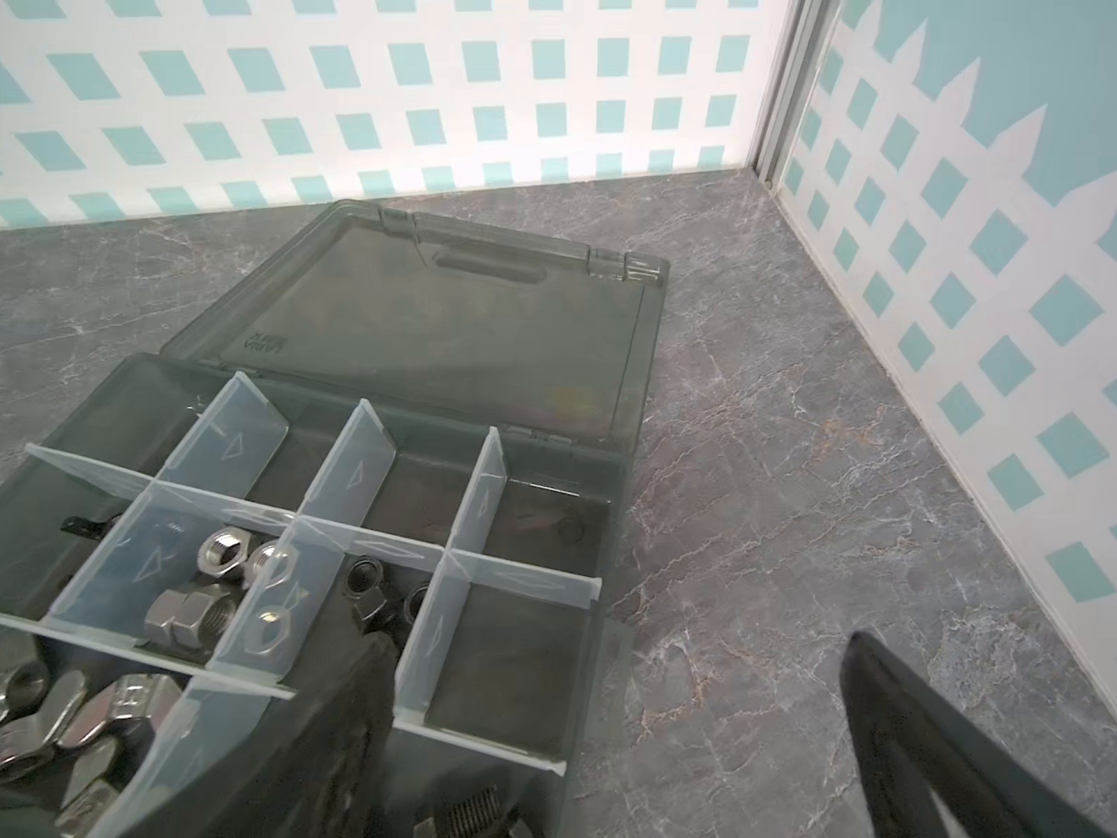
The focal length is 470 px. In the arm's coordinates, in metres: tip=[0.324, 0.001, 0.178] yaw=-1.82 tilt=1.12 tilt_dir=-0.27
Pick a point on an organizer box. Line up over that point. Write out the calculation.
Organizer box: pixel (616, 500)
Going straight down, the gripper lands at: (602, 742)
Error right in the image ≈ 0.004 m
Error up in the image ≈ 0.105 m
Image right, in the arm's axes = (cos(yaw), sin(yaw)) = (cos(-1.82), sin(-1.82)) = (-0.247, -0.969)
Image up, in the arm's axes = (-sin(yaw), cos(yaw)) = (0.969, -0.247)
Move = error right × image right + error up × image up = 0.004 × (-0.247, -0.969) + 0.105 × (0.969, -0.247) = (0.101, -0.030) m
Goal = tip + move = (0.324, 0.001) + (0.101, -0.030) = (0.425, -0.029) m
Distance to move = √(0.101² + (-0.030)²) = 0.105 m
Lined up to begin with (within 0.02 m)? 0.105 ≥ 0.02, so no
